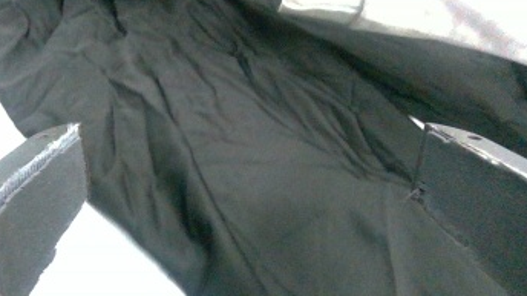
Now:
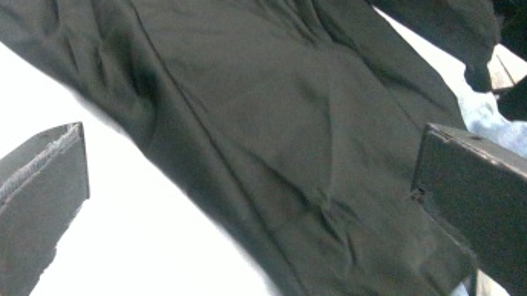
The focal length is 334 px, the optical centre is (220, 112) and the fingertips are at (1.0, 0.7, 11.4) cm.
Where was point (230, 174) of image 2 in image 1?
out of view
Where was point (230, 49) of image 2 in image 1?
[281, 182]
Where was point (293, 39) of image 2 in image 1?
[344, 168]
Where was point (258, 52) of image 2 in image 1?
[309, 185]
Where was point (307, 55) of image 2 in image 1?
[360, 188]
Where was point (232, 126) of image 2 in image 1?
[286, 275]
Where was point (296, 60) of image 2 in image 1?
[349, 193]
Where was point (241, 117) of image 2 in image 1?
[296, 264]
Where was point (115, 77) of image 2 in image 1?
[168, 220]
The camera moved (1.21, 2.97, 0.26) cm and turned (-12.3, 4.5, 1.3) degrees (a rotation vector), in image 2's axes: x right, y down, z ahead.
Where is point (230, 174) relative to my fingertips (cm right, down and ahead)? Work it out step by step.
Match in image 1: out of view, so can't triangulate
Depth: about 13.3 cm
Right of the camera = (x - centre x) * depth / focal length = (230 - 220) * 13.3 / 334 = 0.4 cm
Down from the camera = (y - centre y) * depth / focal length = (174 - 112) * 13.3 / 334 = 2.5 cm
Offset = (right, down, depth) - fingertips = (0.4, 2.5, 13.3) - (1.0, 0.7, 11.4) = (-0.6, 1.8, 1.9) cm
If I closed now, would that point be between the fingertips? no
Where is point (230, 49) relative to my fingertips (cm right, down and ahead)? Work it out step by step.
Match in image 1: (281, 182)
Lens distortion: small
Corrected for the turn = (281, 182) rotated by (12.3, -4.5, -1.3) degrees = (254, 108)
Disparity in y = 108 - 49 = 59 px
Pixels from centre = 108 - 112 = -4 px
Depth = (focal length * move down - pixels from centre * move ahead) / disparity = (334 * 2.97 - (-4) * 0.26) / 59 = (991.98 - (-1.04)) / 59 = 993.02 / 59 = 16.8 cm
Right of the camera = (x - centre x) * depth / focal length = (230 - 220) * 16.8 / 334 = 0.5 cm
Down from the camera = (y - centre y) * depth / focal length = (49 - 112) * 16.8 / 334 = -3.2 cm
Offset = (right, down, depth) - fingertips = (0.5, -3.2, 16.8) - (1.0, 0.7, 11.4) = (-0.5, -3.9, 5.4) cm
If I closed now, would that point be between the fingertips? no
